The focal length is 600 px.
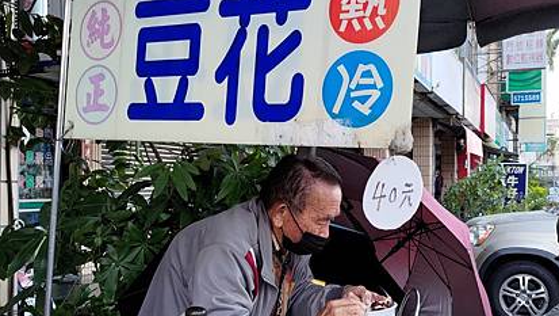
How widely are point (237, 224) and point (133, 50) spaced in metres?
0.75

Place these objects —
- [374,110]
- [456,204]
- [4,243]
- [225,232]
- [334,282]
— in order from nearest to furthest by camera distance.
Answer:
[374,110]
[225,232]
[4,243]
[334,282]
[456,204]

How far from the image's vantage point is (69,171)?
10.6ft

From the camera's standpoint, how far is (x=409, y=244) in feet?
9.87

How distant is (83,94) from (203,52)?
52 cm

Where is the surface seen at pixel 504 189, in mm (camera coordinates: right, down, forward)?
(4097, 566, 10650)

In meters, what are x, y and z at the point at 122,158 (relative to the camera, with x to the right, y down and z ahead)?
(-0.88, 0.00, 3.43)

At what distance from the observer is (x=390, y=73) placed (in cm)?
164

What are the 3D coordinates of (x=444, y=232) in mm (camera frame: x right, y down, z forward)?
(788, 355, 2801)

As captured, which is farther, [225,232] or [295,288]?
[295,288]

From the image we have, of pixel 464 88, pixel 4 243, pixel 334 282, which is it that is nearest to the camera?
pixel 4 243

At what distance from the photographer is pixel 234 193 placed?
3.03m

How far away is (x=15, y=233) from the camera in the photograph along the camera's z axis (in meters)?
2.78

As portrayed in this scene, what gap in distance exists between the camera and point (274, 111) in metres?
1.83

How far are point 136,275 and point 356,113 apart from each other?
1.60m

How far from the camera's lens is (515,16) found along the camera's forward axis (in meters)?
3.31

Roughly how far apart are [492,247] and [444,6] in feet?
14.1

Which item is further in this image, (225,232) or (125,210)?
(125,210)

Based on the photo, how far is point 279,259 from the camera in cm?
267

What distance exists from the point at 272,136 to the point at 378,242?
1.47 metres

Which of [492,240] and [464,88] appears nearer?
[492,240]

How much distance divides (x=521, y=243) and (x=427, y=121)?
763 centimetres

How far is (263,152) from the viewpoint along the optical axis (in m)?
3.41
